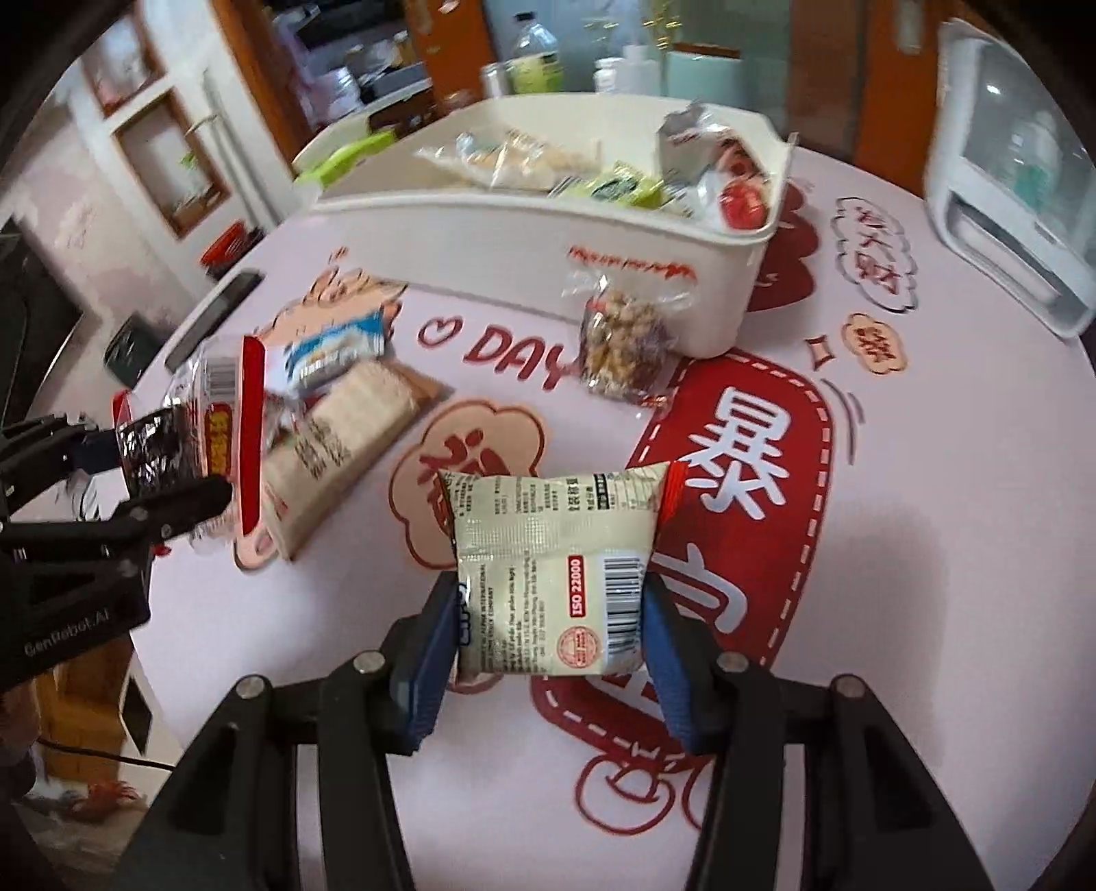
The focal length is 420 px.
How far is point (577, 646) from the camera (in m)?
0.102
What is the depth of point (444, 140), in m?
0.296
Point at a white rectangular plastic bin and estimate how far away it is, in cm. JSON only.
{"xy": [521, 240], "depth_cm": 18.7}
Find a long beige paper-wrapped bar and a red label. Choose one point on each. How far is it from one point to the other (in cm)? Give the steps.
Long beige paper-wrapped bar: at (343, 439), depth: about 20.6 cm
Red label: at (575, 586), depth: about 10.6 cm
Difference across the image: about 12.7 cm
Depth difference = 20.6 - 10.6 = 10.0 cm
Distance = sqrt(difference across the image^2 + depth difference^2) = sqrt(12.7^2 + 10.0^2) = 16.2 cm
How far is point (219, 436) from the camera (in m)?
0.123
